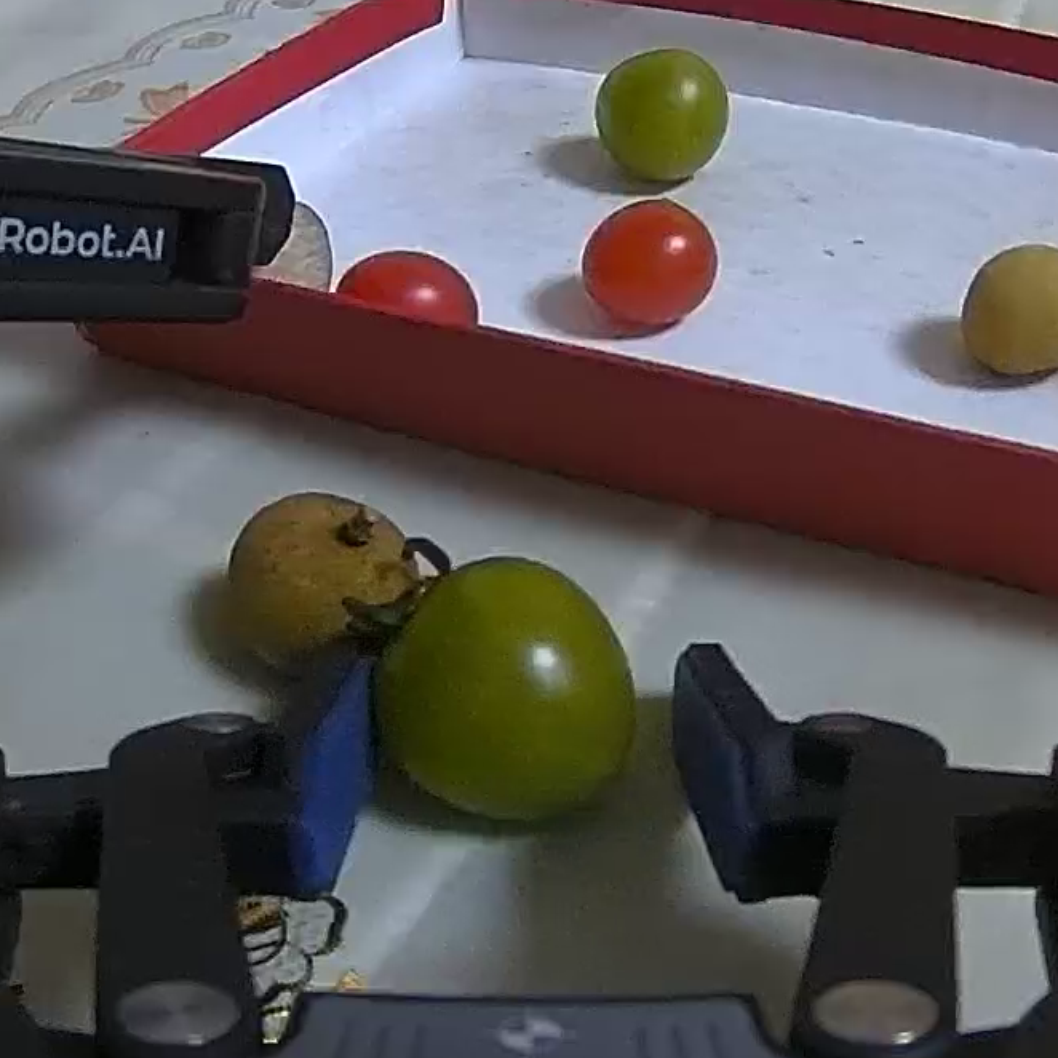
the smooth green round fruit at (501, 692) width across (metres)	0.031
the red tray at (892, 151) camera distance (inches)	12.5
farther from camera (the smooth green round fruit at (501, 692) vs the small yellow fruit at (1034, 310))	small yellow fruit
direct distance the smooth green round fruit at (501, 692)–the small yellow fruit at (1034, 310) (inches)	5.7
